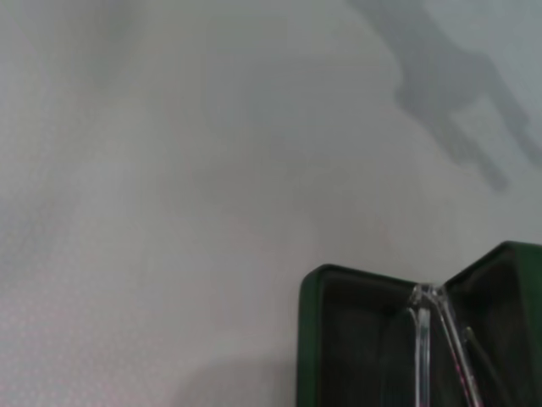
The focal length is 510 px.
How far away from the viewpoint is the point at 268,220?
234mm

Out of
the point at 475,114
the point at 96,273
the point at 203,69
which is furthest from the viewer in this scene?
the point at 475,114

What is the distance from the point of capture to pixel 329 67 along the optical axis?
0.288m

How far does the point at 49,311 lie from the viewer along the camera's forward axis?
0.602 ft

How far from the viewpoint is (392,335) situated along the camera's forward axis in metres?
0.232

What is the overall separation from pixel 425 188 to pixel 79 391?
196 millimetres

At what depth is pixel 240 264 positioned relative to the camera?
22.0 cm

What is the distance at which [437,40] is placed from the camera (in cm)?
33.9

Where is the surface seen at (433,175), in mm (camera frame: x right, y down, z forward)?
(88, -17, 288)

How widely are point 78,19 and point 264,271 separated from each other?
0.466 ft

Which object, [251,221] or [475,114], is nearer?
[251,221]

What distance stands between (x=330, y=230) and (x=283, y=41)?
4.32 inches

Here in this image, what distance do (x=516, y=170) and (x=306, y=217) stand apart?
0.155m

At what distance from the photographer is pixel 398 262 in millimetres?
255

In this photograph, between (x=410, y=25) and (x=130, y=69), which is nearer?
(x=130, y=69)

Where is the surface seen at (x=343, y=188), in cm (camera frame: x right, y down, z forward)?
(3.4, -0.8, 25.9)

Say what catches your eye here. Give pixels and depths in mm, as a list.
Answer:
- case (340, 338): 221 mm

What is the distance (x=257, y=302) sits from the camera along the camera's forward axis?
0.712ft
